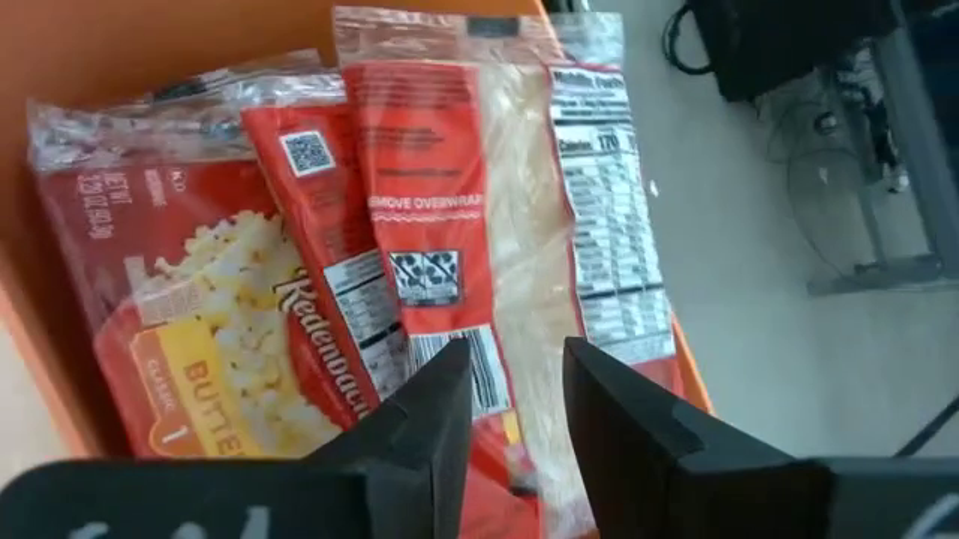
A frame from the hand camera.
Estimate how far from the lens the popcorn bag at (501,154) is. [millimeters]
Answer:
Roughly 170 mm from the viewpoint.
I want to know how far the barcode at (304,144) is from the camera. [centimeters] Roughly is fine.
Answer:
15 cm, roughly.
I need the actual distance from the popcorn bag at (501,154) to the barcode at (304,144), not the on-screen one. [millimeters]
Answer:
65 mm or so.
